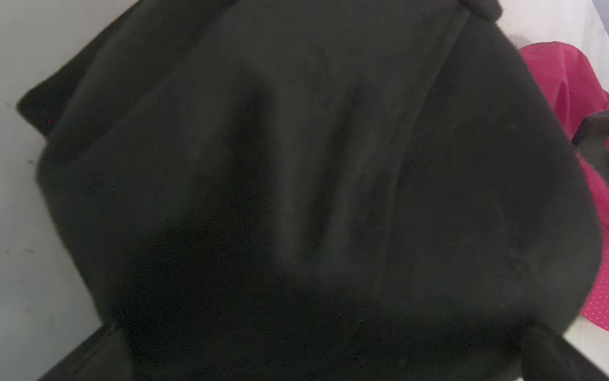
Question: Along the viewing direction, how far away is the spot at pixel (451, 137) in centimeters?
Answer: 9.3 cm.

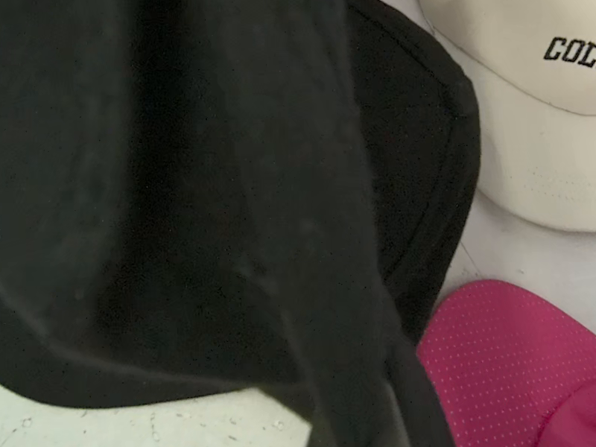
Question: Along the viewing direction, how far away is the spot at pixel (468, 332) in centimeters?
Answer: 26.8 cm.

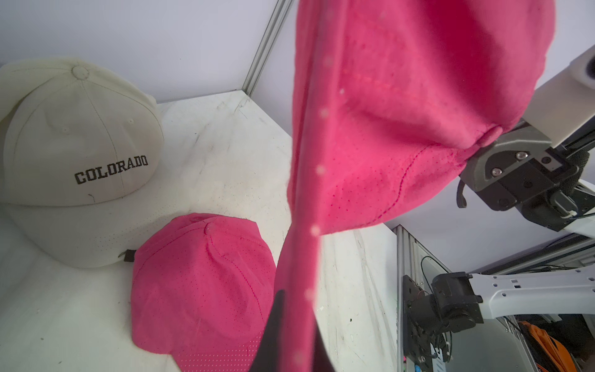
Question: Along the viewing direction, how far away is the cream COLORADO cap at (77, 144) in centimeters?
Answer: 23.8 cm.

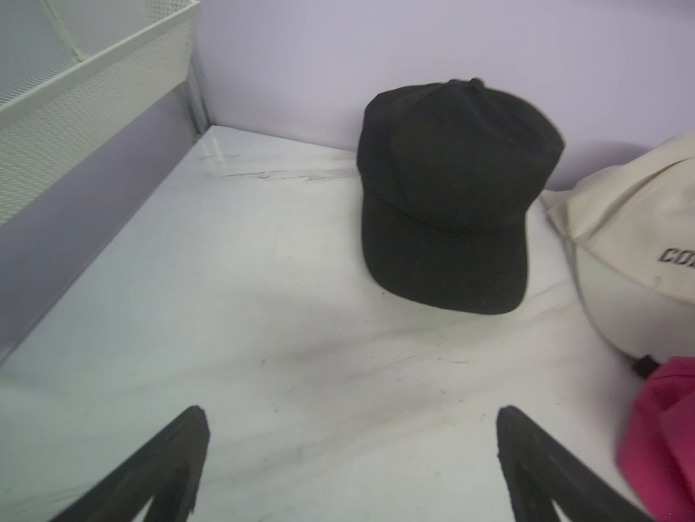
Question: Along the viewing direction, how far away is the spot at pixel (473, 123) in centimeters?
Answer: 25.8 cm.

